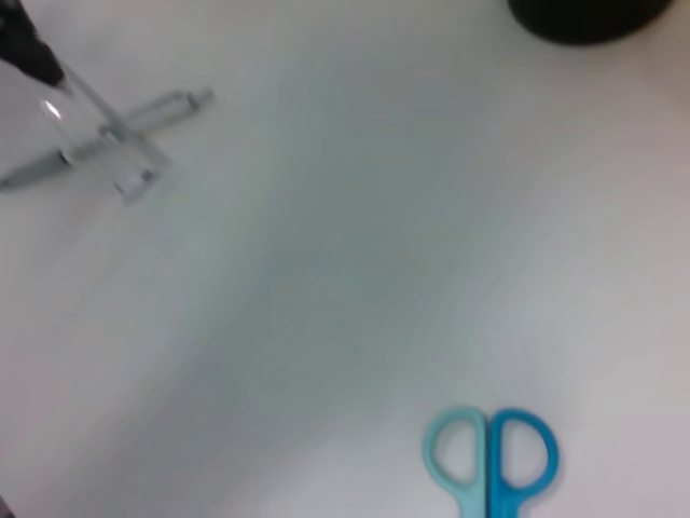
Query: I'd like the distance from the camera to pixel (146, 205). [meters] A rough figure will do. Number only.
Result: 0.35
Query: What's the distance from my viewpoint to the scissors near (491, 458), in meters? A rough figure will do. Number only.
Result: 0.26
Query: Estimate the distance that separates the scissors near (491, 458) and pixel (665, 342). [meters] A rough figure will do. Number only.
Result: 0.08
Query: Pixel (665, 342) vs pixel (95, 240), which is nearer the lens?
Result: pixel (665, 342)
